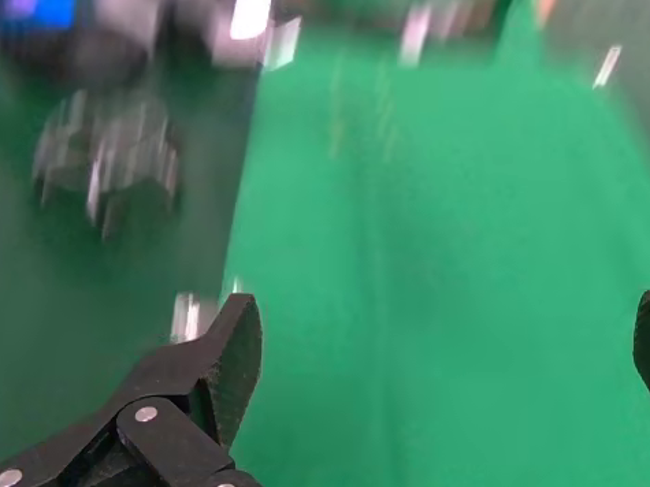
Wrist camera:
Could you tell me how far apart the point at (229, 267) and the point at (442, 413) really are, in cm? ~26.8 cm
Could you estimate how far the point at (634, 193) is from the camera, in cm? 68.5 cm from the camera.
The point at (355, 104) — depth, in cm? Its depth is about 83.0 cm.
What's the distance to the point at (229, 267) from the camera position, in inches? I'd estimate 25.0 in.
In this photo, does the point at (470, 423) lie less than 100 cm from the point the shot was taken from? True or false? True
